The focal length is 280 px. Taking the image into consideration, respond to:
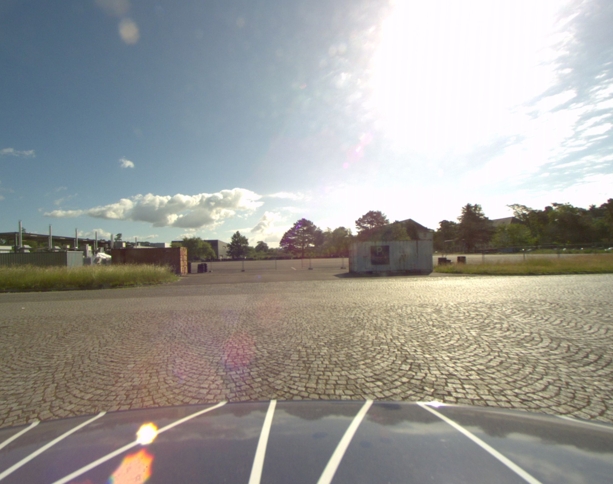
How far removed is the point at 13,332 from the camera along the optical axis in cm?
613

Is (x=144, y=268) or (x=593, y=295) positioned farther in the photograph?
(x=144, y=268)

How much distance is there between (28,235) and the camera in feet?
162

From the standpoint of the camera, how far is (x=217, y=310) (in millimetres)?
8626

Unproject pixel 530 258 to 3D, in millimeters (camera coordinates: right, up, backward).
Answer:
(17767, -1397, -25174)

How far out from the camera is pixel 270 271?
28.1 m

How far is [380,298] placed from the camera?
10.9 metres

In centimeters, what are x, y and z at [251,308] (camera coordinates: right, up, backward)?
(-181, -213, -894)

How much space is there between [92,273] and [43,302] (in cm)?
665

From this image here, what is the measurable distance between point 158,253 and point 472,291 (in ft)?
75.1

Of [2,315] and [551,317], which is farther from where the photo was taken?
[2,315]

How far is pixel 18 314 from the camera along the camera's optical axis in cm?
828

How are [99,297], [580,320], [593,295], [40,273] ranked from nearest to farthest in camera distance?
[580,320]
[593,295]
[99,297]
[40,273]

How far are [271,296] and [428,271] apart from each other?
54.1 ft

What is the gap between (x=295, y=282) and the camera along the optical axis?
59.3 ft

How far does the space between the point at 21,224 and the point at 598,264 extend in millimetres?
75104

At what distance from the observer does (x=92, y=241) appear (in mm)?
67567

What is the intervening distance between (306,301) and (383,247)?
14245 millimetres

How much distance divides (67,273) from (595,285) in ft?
93.0

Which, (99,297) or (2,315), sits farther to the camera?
(99,297)

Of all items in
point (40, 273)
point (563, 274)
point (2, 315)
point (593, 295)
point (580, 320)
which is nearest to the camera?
point (580, 320)

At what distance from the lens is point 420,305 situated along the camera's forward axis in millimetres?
9284

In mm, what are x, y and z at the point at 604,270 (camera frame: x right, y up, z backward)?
(19464, -1935, -21299)
